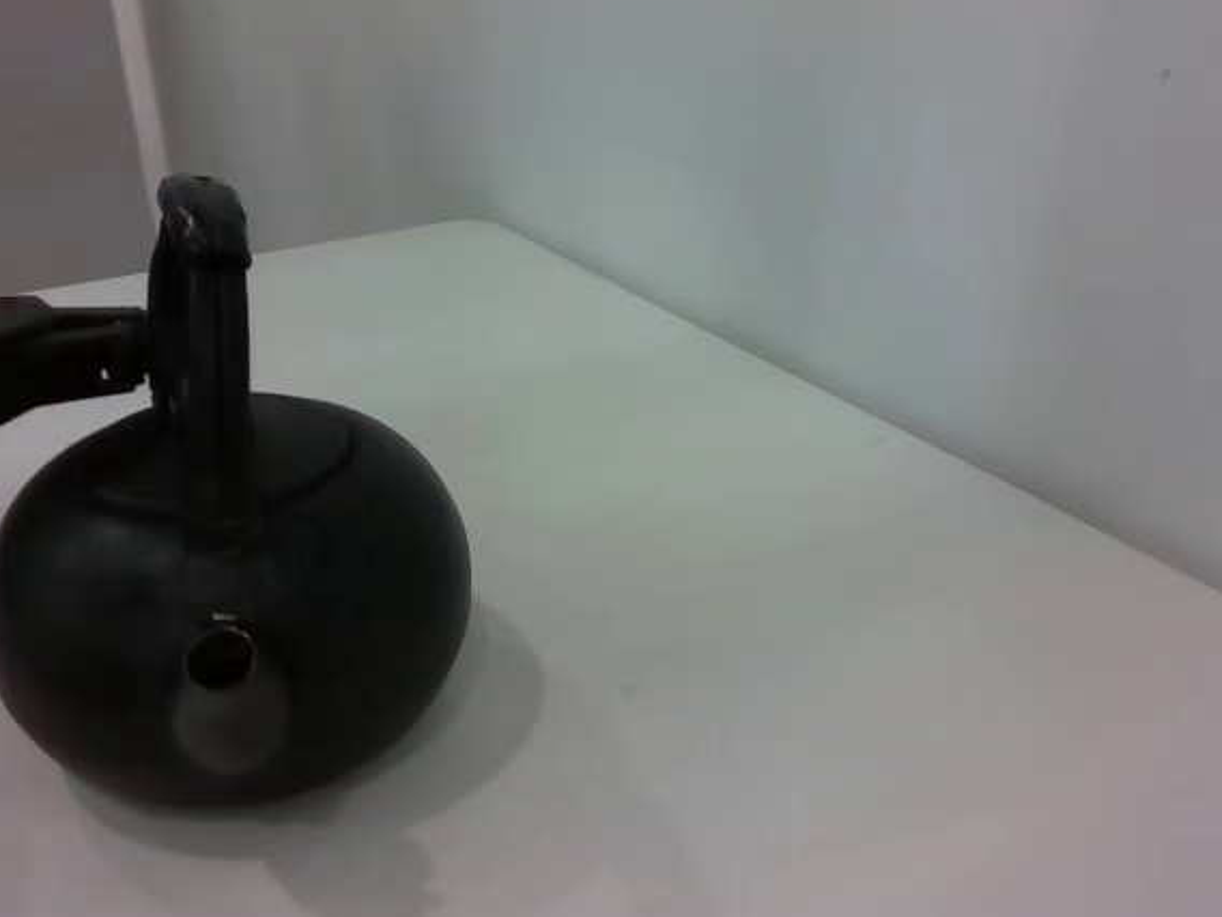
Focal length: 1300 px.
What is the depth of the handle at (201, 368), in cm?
31.8
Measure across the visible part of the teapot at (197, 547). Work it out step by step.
Actual span ~ 15.1 cm
Endpoints: (64, 308), (327, 780)
Apparent span = sqrt((327 - 64)**2 + (780 - 308)**2) = 540 px
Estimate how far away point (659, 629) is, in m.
0.416
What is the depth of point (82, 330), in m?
0.362
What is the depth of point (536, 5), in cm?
69.9
